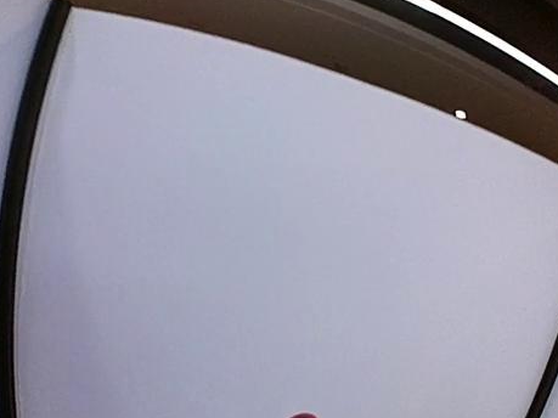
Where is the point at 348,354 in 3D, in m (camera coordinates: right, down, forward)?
(0.124, 0.264, 0.721)

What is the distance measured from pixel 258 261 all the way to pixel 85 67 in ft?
1.35

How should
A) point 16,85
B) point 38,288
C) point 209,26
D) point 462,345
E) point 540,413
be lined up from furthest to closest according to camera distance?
point 209,26, point 540,413, point 462,345, point 38,288, point 16,85

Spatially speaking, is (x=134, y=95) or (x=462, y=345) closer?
(x=134, y=95)

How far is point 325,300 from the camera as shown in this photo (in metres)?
0.70

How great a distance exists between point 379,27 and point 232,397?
2.93 m

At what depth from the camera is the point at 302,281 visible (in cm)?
68.5

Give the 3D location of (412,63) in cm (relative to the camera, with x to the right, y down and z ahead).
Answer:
(100.8, -112.5, 295.9)

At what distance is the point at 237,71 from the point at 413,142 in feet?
1.07

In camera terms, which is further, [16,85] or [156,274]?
[156,274]

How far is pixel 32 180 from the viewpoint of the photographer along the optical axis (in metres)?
0.57

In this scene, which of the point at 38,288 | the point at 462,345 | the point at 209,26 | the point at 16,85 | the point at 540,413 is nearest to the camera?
the point at 16,85

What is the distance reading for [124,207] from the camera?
1.997 ft

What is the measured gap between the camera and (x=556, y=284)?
834mm

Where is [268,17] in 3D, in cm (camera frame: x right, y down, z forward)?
(-9.6, -137.4, 279.2)

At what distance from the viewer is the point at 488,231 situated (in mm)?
764

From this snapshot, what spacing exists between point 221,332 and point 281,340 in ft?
0.34

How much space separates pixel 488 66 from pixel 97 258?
339.3cm

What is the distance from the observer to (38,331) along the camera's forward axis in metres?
0.59

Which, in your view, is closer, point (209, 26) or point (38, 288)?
point (38, 288)

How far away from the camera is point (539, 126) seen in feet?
10.34

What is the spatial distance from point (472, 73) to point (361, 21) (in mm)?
1006

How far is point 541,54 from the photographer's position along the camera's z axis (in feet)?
7.90
